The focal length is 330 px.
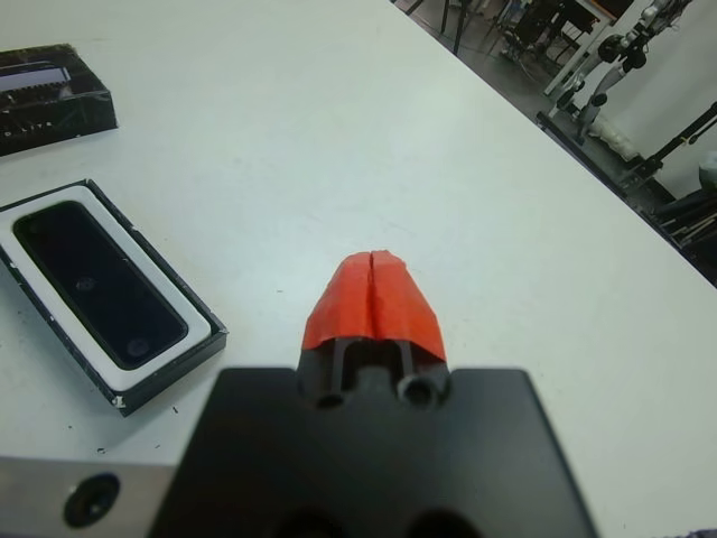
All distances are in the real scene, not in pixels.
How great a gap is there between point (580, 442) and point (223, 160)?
1.005ft

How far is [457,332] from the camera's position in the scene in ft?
0.749

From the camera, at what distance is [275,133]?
267 millimetres

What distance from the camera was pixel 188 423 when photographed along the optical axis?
0.145m

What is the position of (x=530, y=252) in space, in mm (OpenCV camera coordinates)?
(152, -35, 314)

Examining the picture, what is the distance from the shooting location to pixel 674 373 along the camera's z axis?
0.300m

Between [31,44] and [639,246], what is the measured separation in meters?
0.619

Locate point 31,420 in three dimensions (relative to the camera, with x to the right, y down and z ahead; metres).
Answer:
(-0.130, 0.051, 0.125)

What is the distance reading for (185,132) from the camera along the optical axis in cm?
23.2

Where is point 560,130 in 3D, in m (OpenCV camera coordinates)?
(1.417, -1.176, 2.459)

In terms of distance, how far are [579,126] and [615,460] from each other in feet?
10.459

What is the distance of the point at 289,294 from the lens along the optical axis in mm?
196

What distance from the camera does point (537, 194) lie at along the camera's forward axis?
14.99 inches

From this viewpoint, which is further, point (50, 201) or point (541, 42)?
point (541, 42)

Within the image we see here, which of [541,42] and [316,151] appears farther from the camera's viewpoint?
[541,42]

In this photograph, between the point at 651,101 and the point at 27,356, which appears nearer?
the point at 27,356

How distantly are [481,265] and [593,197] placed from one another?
0.275 m

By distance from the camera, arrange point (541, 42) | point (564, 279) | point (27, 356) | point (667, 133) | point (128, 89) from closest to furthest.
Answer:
point (27, 356)
point (128, 89)
point (564, 279)
point (667, 133)
point (541, 42)

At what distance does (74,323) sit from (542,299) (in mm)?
304

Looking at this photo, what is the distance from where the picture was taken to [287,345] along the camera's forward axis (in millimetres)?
179

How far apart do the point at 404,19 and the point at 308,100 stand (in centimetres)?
35.4

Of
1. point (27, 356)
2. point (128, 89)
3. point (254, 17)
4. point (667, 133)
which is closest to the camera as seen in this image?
point (27, 356)

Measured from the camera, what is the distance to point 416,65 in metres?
0.446
